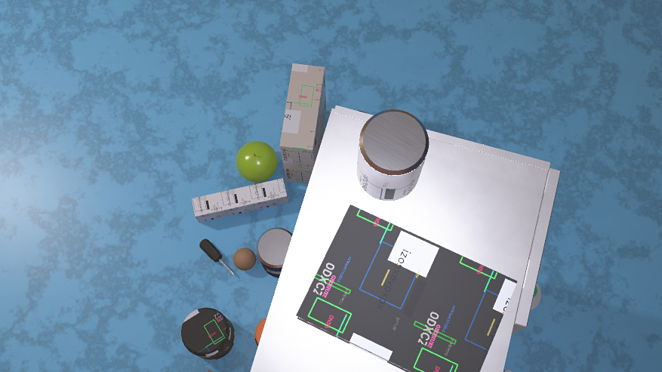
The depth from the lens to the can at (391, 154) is 84 cm.
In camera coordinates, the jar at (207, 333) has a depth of 138 cm.
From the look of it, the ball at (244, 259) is 149 cm from the camera.
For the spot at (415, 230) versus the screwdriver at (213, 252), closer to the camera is the spot at (415, 230).
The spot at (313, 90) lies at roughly 140 cm from the camera.
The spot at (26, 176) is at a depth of 158 cm.
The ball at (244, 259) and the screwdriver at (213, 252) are 7 cm apart.
